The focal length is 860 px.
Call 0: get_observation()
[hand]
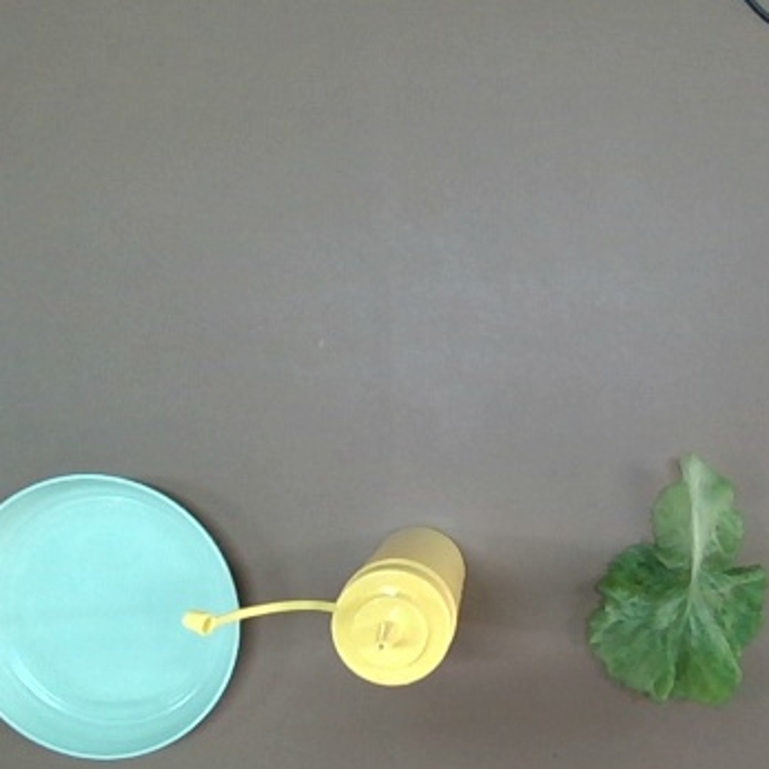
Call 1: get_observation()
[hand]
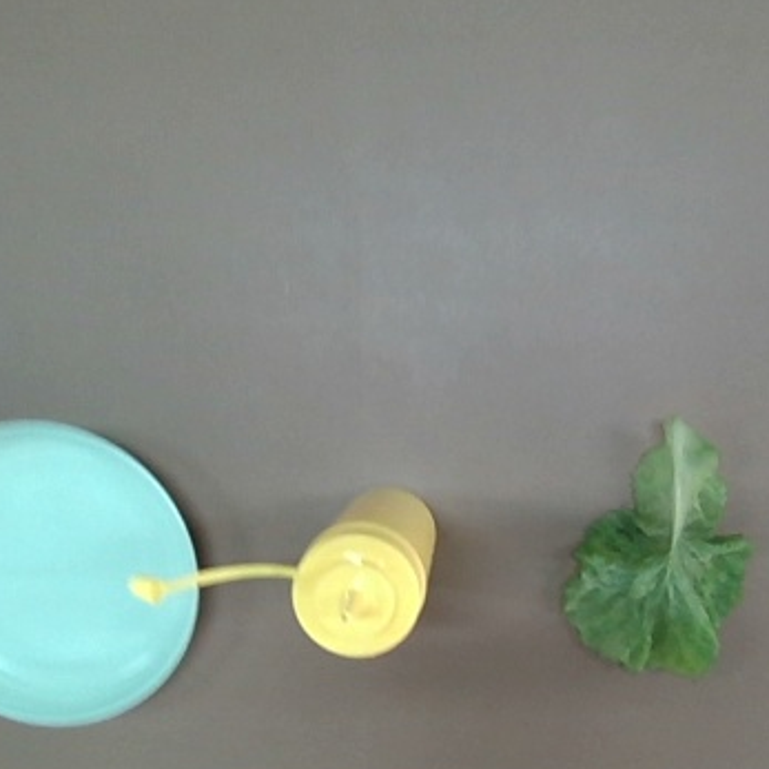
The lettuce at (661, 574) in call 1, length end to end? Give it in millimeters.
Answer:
Approximately 161 mm
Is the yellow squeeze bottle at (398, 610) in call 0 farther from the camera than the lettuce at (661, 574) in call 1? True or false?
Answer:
False
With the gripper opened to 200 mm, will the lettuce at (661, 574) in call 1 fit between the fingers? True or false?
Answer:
True
